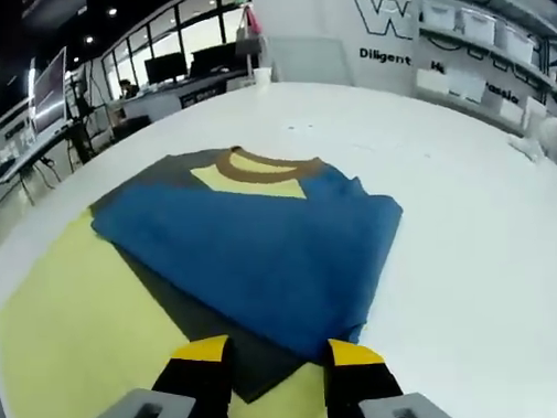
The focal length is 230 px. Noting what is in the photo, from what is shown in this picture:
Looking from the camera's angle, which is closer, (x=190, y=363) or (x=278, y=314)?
(x=190, y=363)

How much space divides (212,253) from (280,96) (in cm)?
60.9

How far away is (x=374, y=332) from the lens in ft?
0.384

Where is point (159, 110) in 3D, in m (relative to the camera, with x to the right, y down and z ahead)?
(-1.168, -1.013, 1.974)

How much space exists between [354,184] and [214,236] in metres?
0.142

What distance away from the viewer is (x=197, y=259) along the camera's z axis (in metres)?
0.169

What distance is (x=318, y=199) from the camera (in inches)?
8.55

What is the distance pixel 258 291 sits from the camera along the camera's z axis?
0.142 meters

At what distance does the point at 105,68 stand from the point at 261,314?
700.1 centimetres

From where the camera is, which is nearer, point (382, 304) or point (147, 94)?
point (382, 304)

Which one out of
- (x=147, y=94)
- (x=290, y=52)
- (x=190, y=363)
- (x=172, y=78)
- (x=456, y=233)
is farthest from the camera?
(x=172, y=78)

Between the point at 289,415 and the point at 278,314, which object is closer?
the point at 289,415

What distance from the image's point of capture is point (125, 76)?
170.90 inches

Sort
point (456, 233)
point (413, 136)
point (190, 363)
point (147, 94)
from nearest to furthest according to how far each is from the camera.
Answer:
point (190, 363) → point (456, 233) → point (413, 136) → point (147, 94)

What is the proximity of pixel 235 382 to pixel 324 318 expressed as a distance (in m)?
0.063

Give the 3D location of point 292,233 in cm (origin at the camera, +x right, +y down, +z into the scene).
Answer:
(1.1, 1.9, 18.2)

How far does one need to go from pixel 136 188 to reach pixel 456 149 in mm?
521

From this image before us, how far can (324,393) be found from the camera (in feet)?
0.280

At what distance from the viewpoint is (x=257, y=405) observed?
8.9cm

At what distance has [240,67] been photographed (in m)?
2.234

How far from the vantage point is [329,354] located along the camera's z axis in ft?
0.301

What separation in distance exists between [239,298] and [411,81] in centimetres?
253.0

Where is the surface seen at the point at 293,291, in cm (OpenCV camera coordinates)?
(1.0, 5.1, 13.9)
